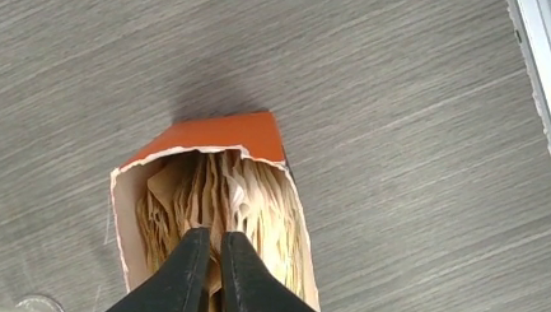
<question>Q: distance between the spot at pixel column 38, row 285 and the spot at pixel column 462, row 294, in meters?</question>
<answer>It comes to 0.238 meters.</answer>
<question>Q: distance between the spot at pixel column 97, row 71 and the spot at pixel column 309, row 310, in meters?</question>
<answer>It comes to 0.225 meters.</answer>
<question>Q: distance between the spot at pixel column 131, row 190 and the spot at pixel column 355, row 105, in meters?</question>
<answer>It comes to 0.152 meters.</answer>
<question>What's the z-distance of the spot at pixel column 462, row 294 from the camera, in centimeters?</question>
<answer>Maybe 31.6 centimeters.</answer>
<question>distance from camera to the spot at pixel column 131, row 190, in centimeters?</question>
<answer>Depth: 17.5 centimeters.</answer>
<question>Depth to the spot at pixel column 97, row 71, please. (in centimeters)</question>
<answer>The spot at pixel column 97, row 71 sits about 28.0 centimeters away.</answer>
